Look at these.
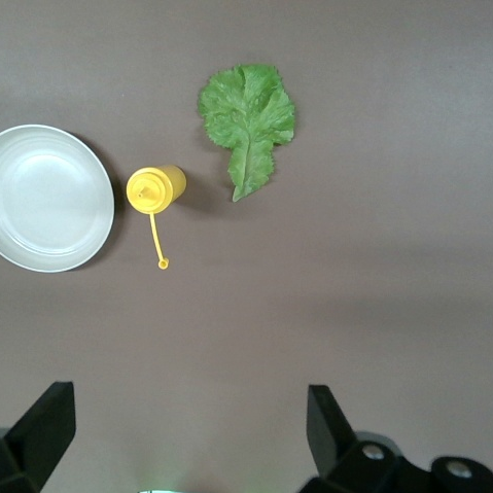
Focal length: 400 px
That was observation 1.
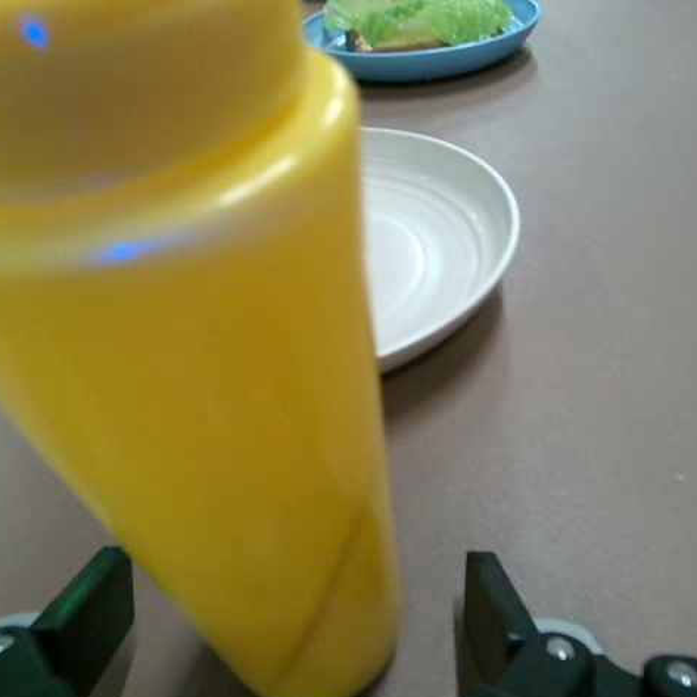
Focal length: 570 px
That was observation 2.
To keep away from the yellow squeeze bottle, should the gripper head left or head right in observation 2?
Right
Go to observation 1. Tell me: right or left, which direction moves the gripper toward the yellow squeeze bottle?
Left
